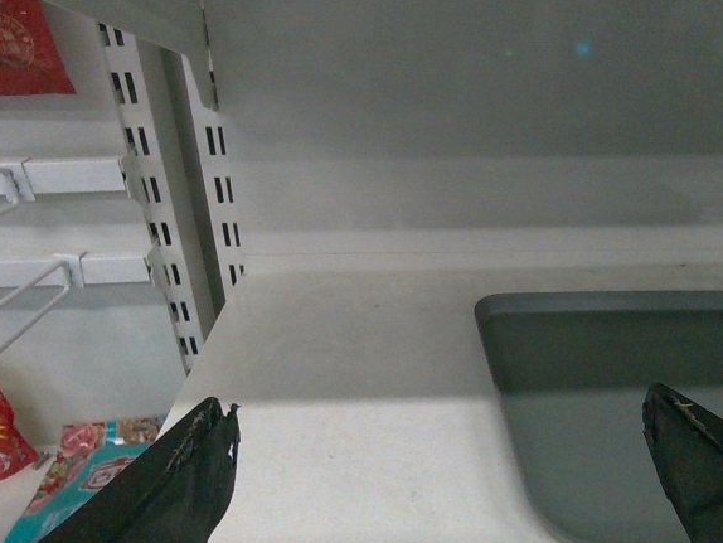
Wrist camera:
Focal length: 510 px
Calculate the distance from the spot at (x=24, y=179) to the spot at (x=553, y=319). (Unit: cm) ~50.7 centimeters
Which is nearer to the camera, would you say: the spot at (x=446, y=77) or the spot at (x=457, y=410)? The spot at (x=457, y=410)
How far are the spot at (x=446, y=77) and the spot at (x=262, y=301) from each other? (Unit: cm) ~27.7 centimeters
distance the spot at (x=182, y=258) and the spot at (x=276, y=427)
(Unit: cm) ~27.9 centimeters
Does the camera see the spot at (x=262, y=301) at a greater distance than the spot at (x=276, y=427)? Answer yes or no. Yes
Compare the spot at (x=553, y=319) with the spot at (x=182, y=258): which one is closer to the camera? The spot at (x=553, y=319)
